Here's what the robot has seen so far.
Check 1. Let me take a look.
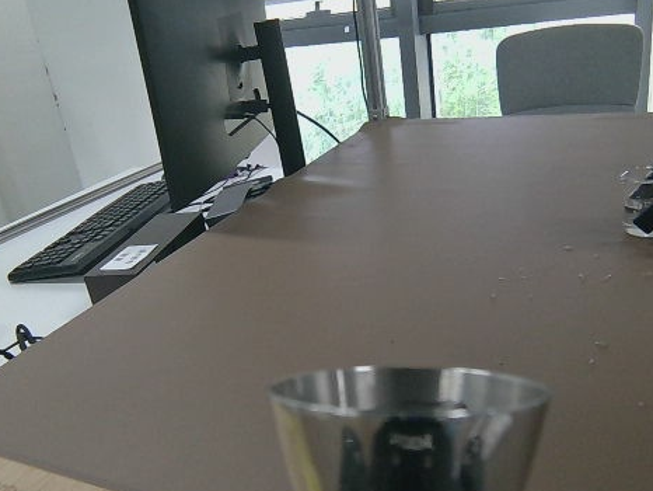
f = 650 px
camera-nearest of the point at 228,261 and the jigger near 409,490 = the jigger near 409,490
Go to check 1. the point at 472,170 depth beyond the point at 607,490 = 583 millimeters
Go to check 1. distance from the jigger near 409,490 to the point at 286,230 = 711 millimeters
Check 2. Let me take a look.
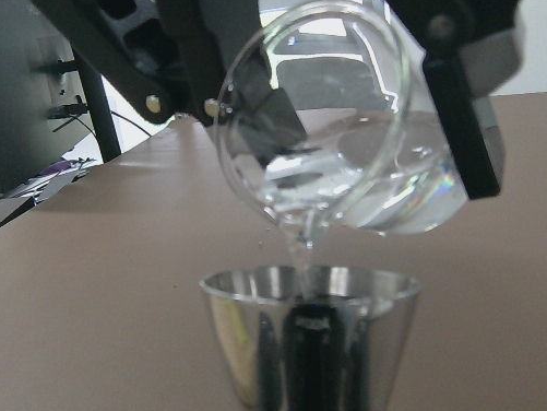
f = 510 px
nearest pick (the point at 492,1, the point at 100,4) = the point at 492,1
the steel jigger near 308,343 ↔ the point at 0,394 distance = 369 millimeters
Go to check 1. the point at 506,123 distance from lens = 1170 millimeters
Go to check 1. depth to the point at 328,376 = 193 millimeters
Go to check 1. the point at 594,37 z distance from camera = 1992 millimeters
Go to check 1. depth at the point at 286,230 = 830 millimeters
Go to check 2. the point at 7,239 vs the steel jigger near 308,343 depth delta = 569 millimeters
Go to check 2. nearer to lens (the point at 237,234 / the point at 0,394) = the point at 0,394
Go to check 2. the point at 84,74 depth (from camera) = 962 millimeters
